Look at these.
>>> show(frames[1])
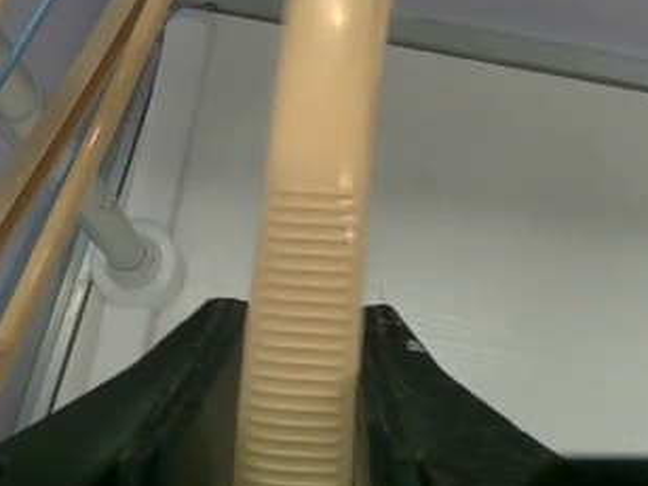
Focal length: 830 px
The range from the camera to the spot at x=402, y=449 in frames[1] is 81 millimetres.
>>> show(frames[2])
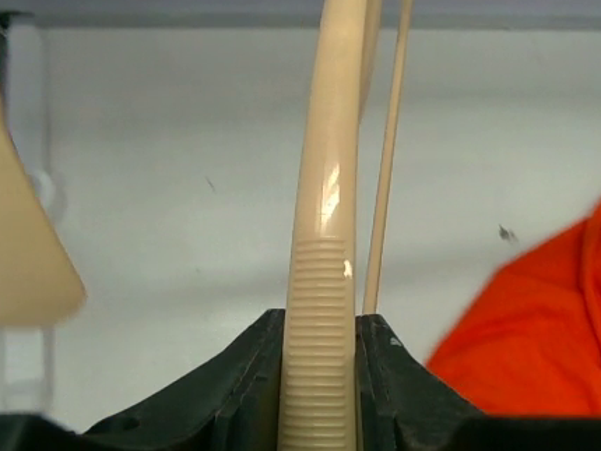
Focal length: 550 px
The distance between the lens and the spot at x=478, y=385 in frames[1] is 531 millimetres.
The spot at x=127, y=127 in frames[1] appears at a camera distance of 582 millimetres.
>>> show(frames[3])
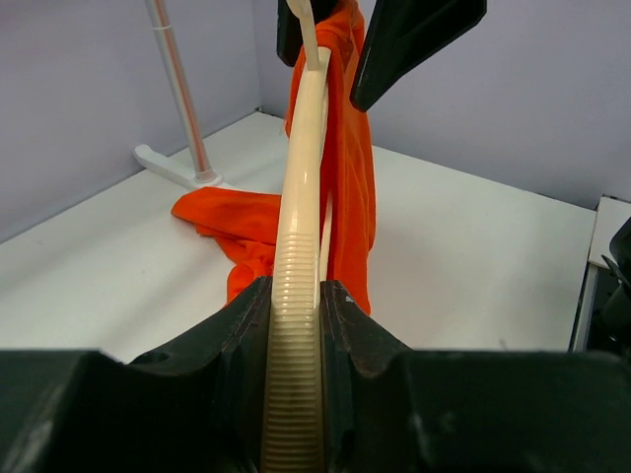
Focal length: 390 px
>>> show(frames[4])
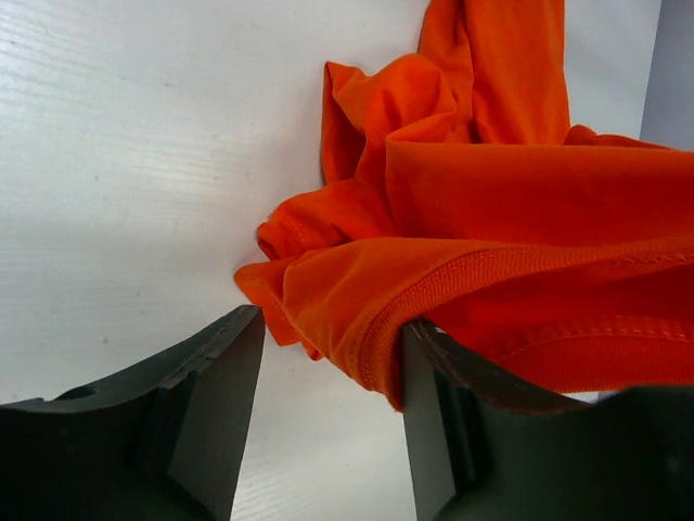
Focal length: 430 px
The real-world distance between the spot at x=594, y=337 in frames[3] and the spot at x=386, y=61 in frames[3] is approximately 397 millimetres.
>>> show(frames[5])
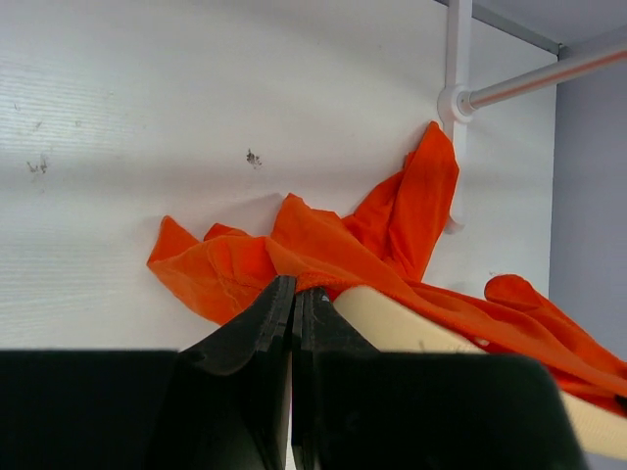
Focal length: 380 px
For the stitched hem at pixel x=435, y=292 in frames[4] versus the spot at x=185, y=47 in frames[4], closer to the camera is the stitched hem at pixel x=435, y=292 in frames[4].
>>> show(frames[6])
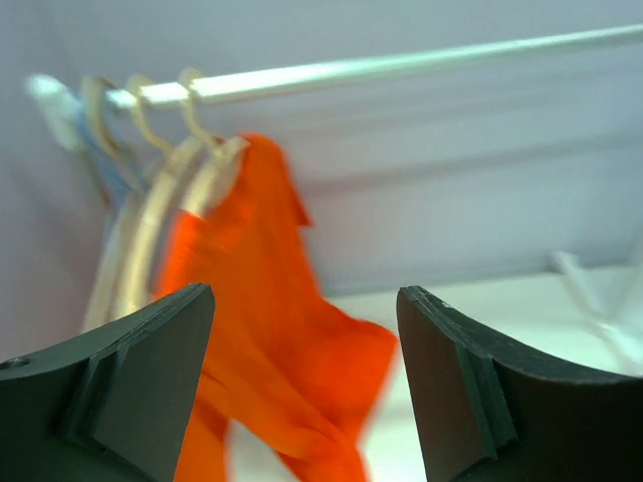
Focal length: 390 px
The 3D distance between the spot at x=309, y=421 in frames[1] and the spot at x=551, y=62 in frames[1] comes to 548 millimetres.
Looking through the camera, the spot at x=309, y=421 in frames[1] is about 107 millimetres away.
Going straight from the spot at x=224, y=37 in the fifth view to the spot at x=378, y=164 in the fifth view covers 242 millimetres.
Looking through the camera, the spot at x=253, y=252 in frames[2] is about 516 millimetres away.
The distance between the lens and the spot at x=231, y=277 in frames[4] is 231 millimetres.
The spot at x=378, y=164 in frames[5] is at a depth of 515 millimetres.
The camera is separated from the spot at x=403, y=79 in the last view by 591 millimetres.
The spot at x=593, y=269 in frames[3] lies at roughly 506 millimetres from the camera.
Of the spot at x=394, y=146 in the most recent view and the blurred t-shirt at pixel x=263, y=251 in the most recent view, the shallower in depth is the blurred t-shirt at pixel x=263, y=251 in the most recent view.
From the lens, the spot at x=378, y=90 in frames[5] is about 509 millimetres away.
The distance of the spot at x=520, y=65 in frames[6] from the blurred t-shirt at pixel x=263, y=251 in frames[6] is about 479 millimetres.
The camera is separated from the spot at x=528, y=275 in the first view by 553 millimetres.
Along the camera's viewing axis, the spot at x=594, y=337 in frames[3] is 413 millimetres out.
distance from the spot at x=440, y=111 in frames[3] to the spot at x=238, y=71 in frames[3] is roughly 446 millimetres
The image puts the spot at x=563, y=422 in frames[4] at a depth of 42 millimetres.
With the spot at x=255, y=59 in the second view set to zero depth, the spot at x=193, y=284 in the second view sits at -106 millimetres.
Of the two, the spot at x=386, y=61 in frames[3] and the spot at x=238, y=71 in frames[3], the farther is the spot at x=238, y=71 in frames[3].
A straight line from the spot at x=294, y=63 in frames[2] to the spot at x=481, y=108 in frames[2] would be 210 millimetres long.
